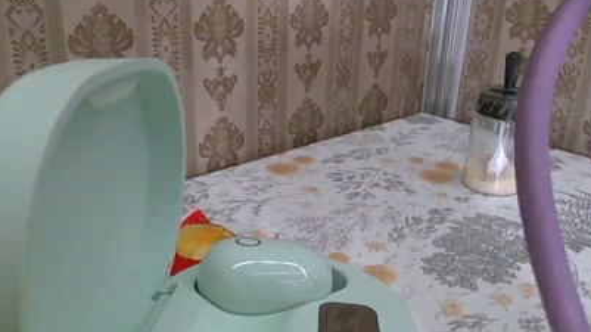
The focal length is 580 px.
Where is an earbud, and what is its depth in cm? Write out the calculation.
Pixel: (249, 276)
Endpoints: (198, 276), (332, 276)
Size in pixels = 332 − 198 = 134 px
True size ≈ 2.0 cm
Depth = focal length × true size / size in pixels = 580 × 2.0 / 134 = 8.7 cm
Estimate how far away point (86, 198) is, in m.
0.078
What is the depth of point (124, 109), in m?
0.086
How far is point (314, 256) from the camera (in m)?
0.090
